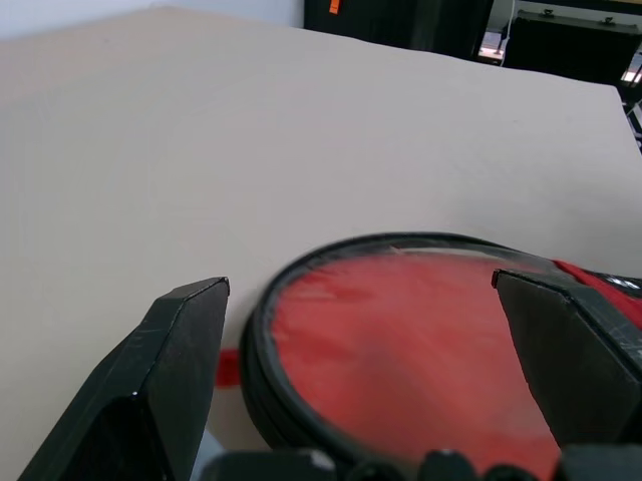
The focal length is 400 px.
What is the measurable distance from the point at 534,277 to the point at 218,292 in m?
0.074

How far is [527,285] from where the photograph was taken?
9.0 cm

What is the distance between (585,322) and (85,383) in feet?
0.277

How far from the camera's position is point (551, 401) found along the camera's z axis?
0.260ft

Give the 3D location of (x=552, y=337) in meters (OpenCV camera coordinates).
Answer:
(0.046, 0.019, 0.079)

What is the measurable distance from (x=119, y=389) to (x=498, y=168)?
1.170 feet

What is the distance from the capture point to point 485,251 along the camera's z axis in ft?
0.667

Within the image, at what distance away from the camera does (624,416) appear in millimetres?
62

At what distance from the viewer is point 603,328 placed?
6.7 cm

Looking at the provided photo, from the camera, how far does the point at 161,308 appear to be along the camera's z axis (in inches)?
2.99

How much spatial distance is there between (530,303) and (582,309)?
0.016m

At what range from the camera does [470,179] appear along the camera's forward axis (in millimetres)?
331

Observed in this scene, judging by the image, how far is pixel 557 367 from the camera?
7.7 centimetres

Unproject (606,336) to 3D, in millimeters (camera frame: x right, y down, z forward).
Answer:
(48, 16, 66)

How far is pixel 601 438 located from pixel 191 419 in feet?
0.235

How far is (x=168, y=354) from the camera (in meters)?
0.067

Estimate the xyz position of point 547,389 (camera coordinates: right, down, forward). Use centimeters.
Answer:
(4.6, 3.1, 8.1)
